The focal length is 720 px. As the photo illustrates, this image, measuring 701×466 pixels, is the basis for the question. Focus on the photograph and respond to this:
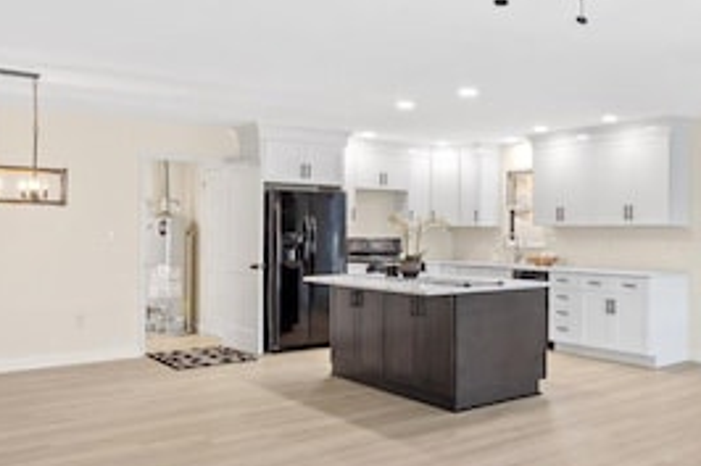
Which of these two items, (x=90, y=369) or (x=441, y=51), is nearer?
(x=441, y=51)

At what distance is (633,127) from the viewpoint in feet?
23.1

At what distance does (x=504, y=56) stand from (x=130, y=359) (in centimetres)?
534

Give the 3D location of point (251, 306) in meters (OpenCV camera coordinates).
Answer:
(-0.96, 0.80, 8.38)

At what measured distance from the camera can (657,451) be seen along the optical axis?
13.3 feet

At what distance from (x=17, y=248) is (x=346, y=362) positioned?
3352mm

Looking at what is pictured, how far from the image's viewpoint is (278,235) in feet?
27.2

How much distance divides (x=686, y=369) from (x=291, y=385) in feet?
12.0

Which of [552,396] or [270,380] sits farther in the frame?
[270,380]

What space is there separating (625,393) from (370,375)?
7.18 ft

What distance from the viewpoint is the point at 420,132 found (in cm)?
867

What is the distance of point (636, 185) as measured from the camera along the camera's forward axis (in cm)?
706

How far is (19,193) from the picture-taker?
7.68m

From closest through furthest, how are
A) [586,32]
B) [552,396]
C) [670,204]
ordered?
[586,32]
[552,396]
[670,204]

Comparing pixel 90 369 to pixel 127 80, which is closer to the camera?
pixel 127 80

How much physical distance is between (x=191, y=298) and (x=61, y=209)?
2.72 meters

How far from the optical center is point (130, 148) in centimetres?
825

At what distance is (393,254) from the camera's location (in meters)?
9.57

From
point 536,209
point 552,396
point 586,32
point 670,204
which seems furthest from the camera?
point 536,209

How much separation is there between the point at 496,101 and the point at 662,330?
2788 mm

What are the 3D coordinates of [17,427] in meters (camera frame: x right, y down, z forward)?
(-2.11, 1.30, 5.57)

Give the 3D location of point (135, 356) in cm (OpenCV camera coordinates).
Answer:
(-207, 128, 829)

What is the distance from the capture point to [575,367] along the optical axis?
6.78 meters
